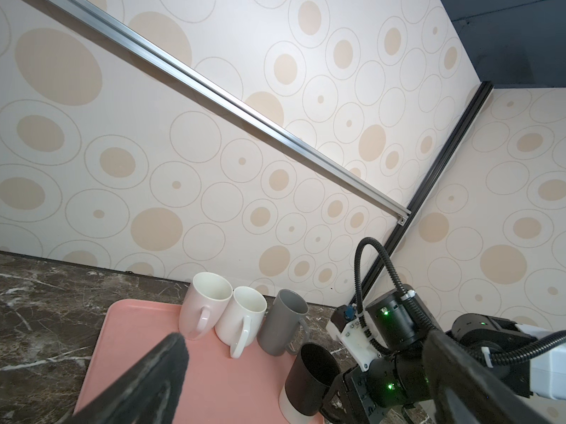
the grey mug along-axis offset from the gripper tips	30.7 cm
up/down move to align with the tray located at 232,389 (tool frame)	down 36.0 cm
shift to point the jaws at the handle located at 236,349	left 12.2 cm, down 33.2 cm
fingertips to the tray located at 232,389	42.1 cm
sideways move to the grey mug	left 2.7 cm
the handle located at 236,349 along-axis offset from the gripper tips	23.2 cm
